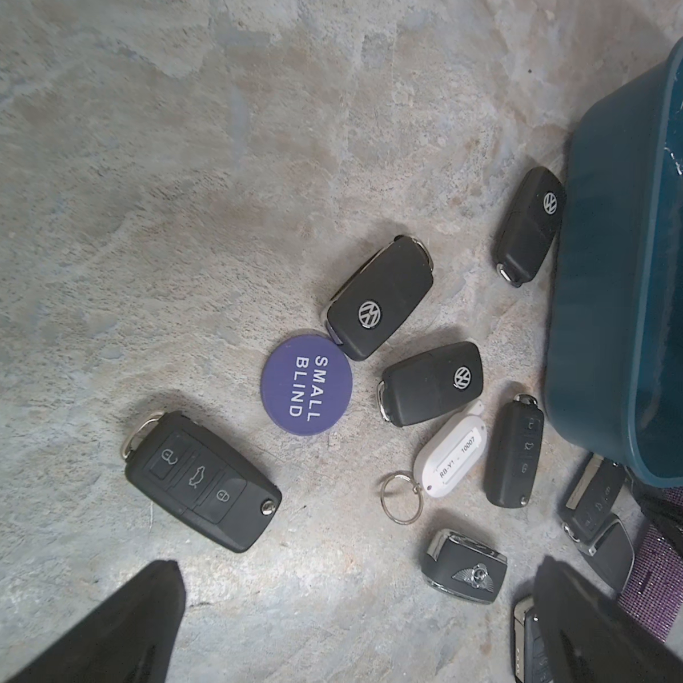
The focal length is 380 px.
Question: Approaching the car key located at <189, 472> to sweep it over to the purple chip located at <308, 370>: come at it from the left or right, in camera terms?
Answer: Left.

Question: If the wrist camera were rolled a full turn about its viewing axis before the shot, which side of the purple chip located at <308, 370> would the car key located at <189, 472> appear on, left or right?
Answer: Left.

